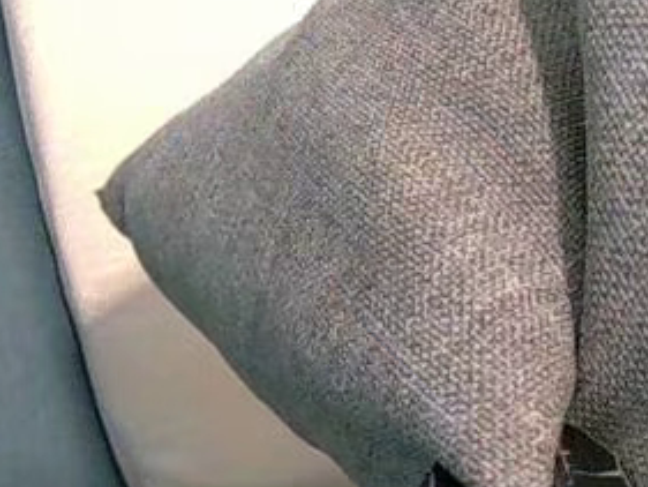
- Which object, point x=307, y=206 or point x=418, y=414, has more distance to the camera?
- point x=307, y=206
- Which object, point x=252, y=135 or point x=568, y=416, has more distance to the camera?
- point x=252, y=135
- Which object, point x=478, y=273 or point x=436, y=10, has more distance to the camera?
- point x=436, y=10
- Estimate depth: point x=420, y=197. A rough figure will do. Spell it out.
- eleven centimetres
